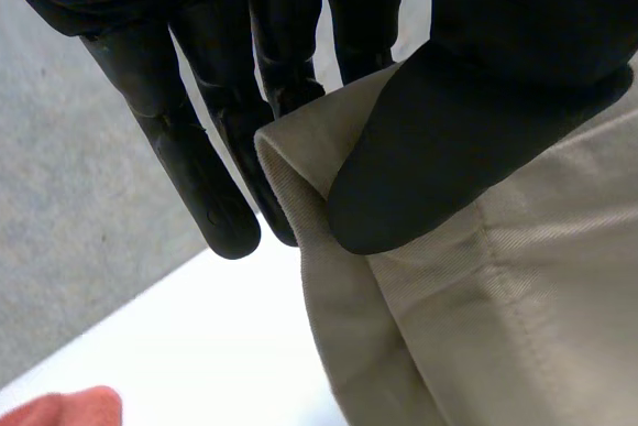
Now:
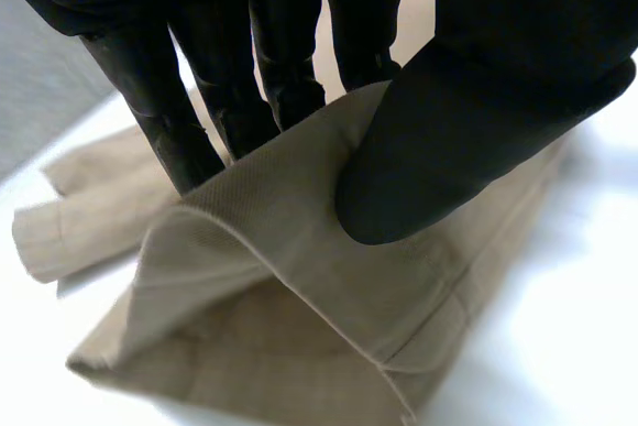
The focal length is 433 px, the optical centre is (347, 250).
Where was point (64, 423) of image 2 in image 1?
out of view
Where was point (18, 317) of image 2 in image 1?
out of view
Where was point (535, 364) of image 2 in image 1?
out of view
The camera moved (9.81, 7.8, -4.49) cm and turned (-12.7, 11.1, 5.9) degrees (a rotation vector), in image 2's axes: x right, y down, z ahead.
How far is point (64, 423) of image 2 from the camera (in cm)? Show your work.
In image 1: out of view, so can't triangulate
Estimated depth ≈ 25.1 cm
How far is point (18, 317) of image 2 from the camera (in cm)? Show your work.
In image 1: out of view, so can't triangulate
Estimated depth ≈ 33.3 cm
